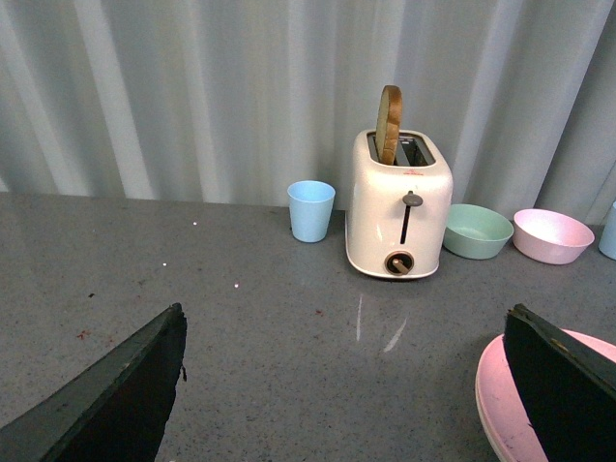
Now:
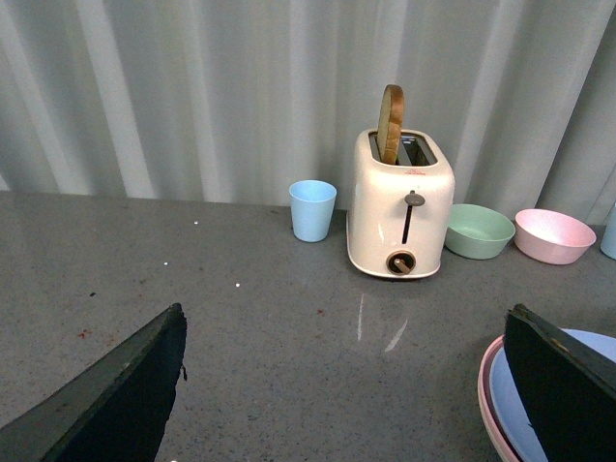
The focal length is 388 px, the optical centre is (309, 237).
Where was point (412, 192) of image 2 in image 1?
[410, 192]
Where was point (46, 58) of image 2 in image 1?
[45, 59]
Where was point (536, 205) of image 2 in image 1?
[534, 205]
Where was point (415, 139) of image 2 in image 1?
[413, 140]
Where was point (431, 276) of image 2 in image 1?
[430, 276]
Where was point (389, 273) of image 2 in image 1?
[387, 273]
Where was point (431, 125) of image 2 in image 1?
[430, 125]
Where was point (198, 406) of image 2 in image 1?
[197, 406]
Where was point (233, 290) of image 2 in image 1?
[232, 290]
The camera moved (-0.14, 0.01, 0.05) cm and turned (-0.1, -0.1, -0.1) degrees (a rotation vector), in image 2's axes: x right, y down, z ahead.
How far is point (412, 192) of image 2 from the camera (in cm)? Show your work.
Same point in image 1: (410, 192)
Lens distortion: small
Without the rotation = (410, 192) rotated by (0.1, 0.1, 0.1) degrees = (411, 191)
Parallax in x = 411 − 412 = -1 px, too small to triangulate
Depth by eye ≈ 46.9 cm
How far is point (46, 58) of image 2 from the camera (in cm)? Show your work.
Same point in image 1: (45, 59)
Lens distortion: small
Without the rotation = (45, 59) rotated by (0.1, 0.1, 0.1) degrees = (46, 58)
Parallax in x = 46 − 46 = 0 px, too small to triangulate
Depth by eye ≈ 61.9 cm
